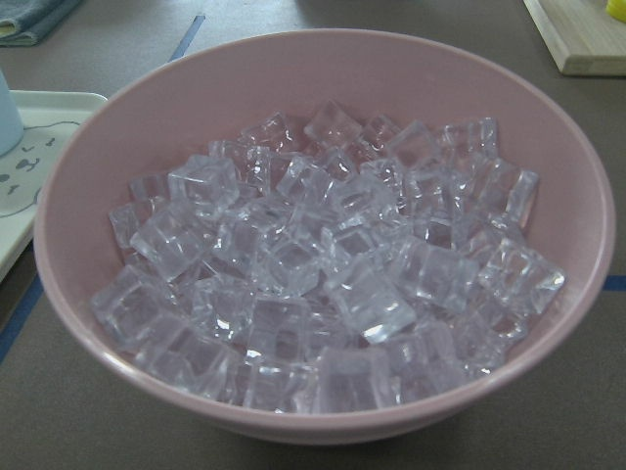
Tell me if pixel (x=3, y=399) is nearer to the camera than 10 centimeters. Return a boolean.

false

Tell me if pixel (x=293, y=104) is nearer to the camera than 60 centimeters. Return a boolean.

true

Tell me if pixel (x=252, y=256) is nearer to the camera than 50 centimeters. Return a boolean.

true

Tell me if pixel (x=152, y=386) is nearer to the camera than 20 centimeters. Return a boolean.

true

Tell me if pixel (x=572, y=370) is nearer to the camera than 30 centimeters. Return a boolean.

true

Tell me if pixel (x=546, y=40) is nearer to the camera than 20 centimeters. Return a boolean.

false

